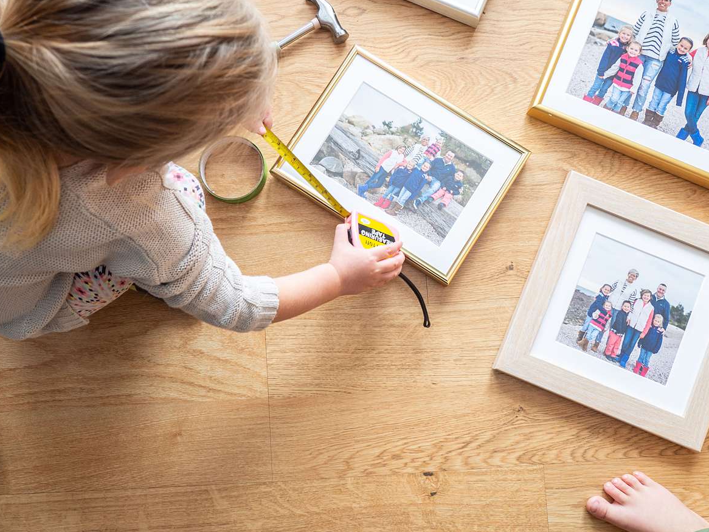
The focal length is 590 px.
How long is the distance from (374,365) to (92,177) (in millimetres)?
569

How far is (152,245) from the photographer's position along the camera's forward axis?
2.17 feet

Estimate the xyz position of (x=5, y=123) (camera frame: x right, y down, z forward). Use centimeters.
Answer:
(-30, -12, 51)

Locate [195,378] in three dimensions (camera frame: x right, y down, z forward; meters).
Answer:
(-0.27, 0.19, 1.00)

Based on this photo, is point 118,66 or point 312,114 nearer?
point 118,66

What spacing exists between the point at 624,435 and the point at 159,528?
795mm

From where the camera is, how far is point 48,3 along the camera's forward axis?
1.58ft

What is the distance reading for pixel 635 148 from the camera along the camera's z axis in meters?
0.99

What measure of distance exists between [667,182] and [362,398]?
641 millimetres

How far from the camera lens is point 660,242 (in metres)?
1.00

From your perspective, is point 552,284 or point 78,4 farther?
point 552,284

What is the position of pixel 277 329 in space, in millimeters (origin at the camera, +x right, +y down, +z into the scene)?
(-132, 108, 1007)

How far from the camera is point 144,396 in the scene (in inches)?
39.4

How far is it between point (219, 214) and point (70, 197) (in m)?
0.42

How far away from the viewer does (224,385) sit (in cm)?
100

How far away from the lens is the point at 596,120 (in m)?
1.00

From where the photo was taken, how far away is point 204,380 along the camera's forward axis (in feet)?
3.29

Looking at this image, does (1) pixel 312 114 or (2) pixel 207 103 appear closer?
(2) pixel 207 103

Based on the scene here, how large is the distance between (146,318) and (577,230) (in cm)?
75

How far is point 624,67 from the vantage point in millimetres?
1002

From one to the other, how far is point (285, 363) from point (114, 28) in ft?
2.09
